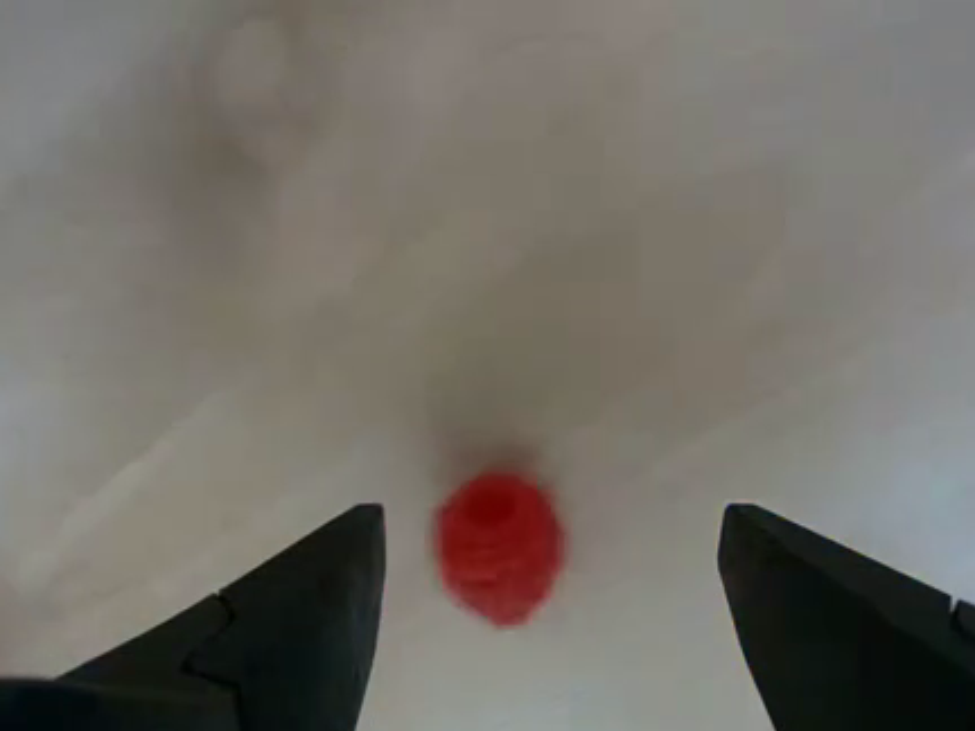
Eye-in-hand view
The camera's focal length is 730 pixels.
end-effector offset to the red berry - left: 1 cm, down: 1 cm, forward: 1 cm
